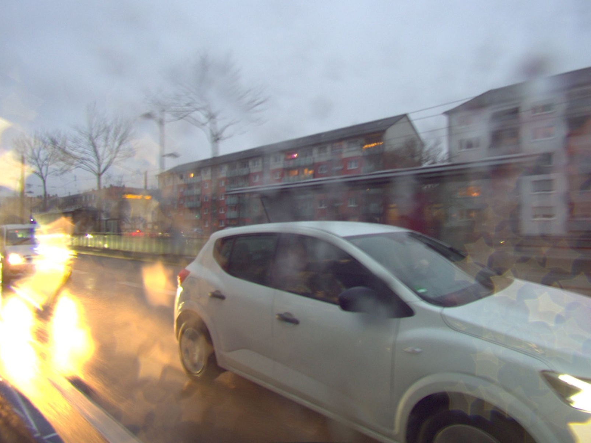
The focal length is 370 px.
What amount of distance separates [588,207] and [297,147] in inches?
1533

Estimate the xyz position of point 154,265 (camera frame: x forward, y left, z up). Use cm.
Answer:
(1485, 554, -167)

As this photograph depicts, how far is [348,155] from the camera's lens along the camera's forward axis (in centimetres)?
5287

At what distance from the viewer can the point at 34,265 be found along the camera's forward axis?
37.2 feet

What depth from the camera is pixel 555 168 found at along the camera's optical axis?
25.4 feet

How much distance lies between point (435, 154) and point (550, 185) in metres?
11.5

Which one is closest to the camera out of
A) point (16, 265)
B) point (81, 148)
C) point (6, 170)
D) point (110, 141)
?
point (16, 265)

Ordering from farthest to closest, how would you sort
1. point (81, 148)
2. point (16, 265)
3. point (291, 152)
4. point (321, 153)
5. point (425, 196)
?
point (291, 152) → point (321, 153) → point (81, 148) → point (16, 265) → point (425, 196)

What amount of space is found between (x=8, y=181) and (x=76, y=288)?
115 feet

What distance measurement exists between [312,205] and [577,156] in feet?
123

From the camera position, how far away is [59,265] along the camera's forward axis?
1178 centimetres

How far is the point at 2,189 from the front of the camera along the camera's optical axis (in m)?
41.1

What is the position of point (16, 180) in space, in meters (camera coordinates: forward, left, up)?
(36.58, 26.67, 3.84)

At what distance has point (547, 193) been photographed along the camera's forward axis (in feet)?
117

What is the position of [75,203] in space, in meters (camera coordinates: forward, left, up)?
(58.64, 33.92, 2.74)

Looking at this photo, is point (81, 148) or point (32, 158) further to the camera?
point (32, 158)

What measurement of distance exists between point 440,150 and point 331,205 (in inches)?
1349

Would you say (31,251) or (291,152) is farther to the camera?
(291,152)

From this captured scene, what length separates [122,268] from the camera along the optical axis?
13.5 metres

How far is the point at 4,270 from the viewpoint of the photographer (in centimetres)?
1103

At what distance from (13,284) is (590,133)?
141ft

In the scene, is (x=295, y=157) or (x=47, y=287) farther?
(x=295, y=157)

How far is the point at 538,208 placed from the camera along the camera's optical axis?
36288 mm
